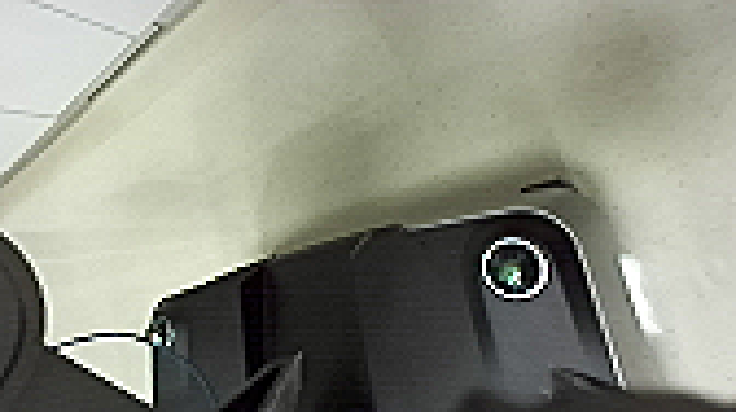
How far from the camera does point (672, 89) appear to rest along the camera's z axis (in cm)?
51.3

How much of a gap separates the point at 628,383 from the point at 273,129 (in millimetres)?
757

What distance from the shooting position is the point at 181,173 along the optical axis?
1036 millimetres

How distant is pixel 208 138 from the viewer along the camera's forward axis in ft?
3.218

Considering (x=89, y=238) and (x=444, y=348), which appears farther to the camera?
(x=89, y=238)

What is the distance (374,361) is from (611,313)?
222 millimetres

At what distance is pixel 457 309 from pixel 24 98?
50.11 inches

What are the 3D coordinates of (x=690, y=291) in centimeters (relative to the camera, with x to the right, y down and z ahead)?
(40.7, 10.9, 49.9)

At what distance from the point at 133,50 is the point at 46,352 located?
3.389 ft

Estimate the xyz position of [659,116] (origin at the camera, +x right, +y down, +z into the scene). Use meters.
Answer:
(0.383, -0.117, 0.519)

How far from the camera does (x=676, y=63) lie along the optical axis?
51.1cm

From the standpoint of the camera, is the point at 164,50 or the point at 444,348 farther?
the point at 164,50

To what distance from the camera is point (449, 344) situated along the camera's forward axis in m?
0.370

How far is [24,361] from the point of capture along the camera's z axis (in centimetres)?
24.0

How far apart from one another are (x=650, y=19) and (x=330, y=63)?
0.522m

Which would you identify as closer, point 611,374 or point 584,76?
point 611,374

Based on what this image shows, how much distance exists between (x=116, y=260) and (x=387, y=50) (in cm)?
103.3

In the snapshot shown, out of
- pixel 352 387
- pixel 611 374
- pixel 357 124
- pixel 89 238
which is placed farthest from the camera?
pixel 89 238

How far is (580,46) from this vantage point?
0.568 meters

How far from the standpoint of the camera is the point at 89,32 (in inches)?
35.90

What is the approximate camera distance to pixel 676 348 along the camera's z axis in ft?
1.652

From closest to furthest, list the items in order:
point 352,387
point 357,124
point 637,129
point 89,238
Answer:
point 352,387, point 637,129, point 357,124, point 89,238

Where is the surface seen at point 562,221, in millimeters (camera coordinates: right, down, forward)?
(161, 13, 327)
